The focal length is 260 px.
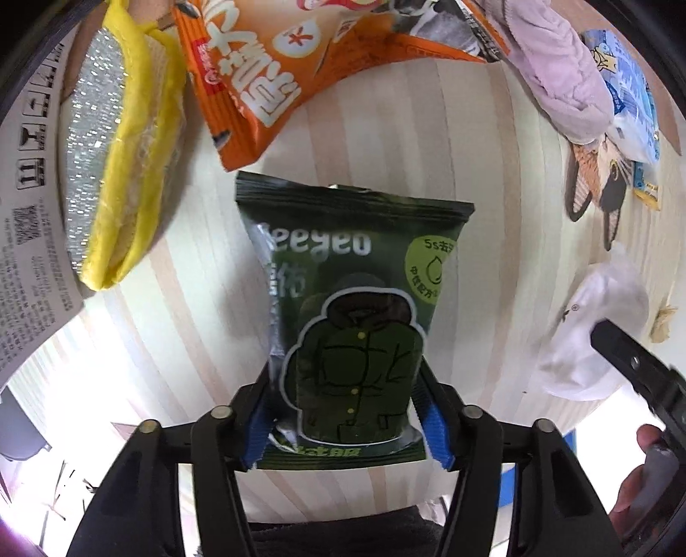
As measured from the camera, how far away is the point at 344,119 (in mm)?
96

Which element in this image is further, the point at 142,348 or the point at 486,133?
the point at 142,348

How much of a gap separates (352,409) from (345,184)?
0.09 meters

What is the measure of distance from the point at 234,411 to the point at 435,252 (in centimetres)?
8.5

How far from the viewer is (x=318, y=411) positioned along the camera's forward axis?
0.09 m

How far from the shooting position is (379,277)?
0.259 feet

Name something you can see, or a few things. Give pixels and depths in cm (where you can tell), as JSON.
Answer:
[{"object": "orange snack bag", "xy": [275, 64]}, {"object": "cat-face mat", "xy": [596, 189]}, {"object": "lilac cloth", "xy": [566, 82]}, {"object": "pale striped tabletop", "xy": [493, 172], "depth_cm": 11.2}, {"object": "yellow-edged scouring sponge", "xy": [116, 163]}, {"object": "printed white box", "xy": [30, 240]}]

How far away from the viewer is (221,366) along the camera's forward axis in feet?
0.46

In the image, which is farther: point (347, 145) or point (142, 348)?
point (142, 348)

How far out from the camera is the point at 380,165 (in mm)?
107

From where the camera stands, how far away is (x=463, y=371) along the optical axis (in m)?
0.17

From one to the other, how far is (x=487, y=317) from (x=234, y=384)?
0.17 meters

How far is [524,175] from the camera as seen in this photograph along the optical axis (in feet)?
0.37

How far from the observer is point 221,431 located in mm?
66

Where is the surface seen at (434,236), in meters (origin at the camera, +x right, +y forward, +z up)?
(0.029, 0.079, 0.017)

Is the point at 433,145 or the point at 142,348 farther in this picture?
the point at 142,348

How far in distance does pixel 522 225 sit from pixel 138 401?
30.8cm

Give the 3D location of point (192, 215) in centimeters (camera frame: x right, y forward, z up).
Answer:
(-7.3, 10.6, 3.6)
